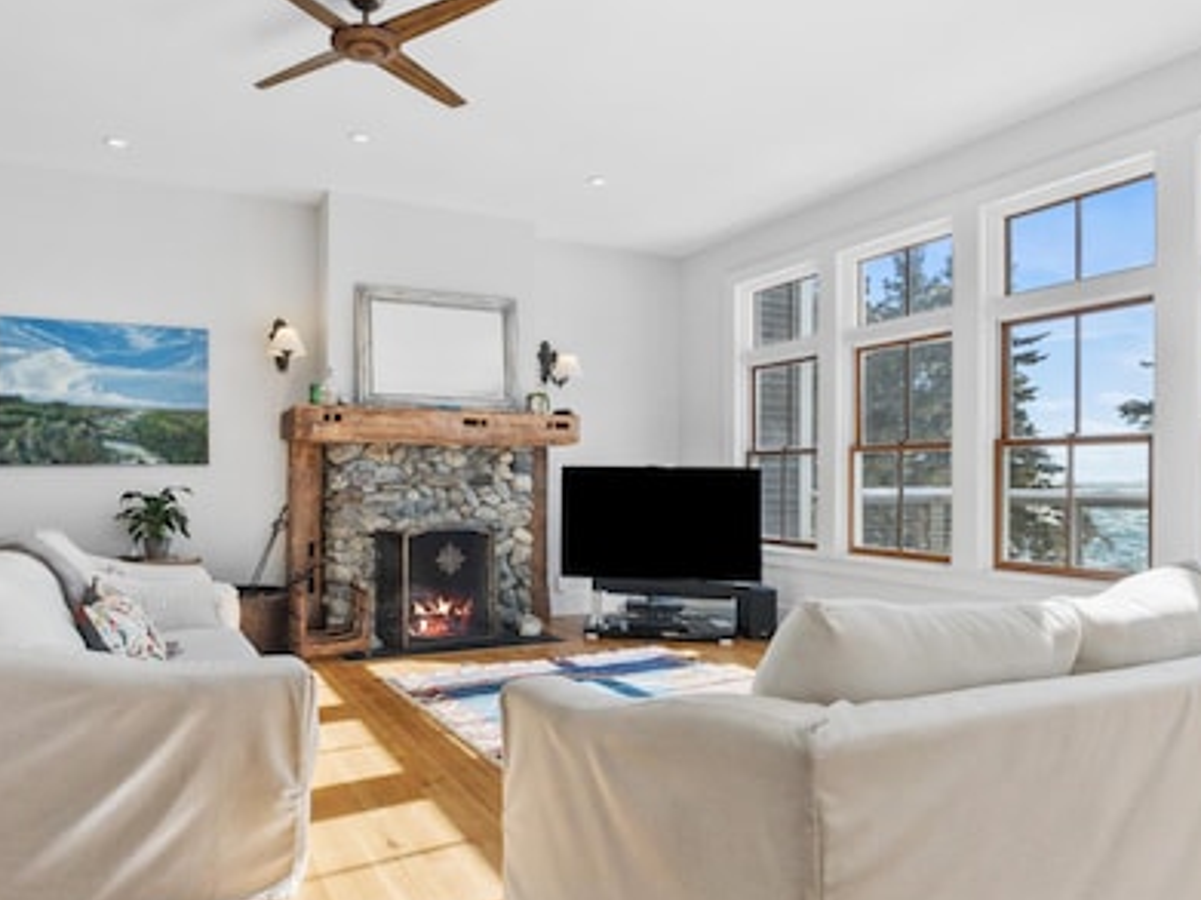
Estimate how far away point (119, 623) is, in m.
2.90
